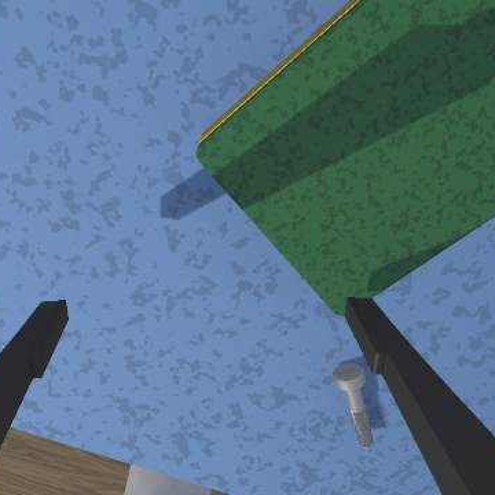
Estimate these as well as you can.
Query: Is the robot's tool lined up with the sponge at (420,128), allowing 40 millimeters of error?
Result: No.
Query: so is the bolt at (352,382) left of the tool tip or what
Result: No.
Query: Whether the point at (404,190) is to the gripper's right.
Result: Yes.
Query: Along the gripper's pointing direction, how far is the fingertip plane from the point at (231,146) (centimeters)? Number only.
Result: 1.0
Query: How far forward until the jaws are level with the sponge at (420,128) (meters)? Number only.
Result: 0.008
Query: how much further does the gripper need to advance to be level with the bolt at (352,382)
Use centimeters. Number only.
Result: 1.9
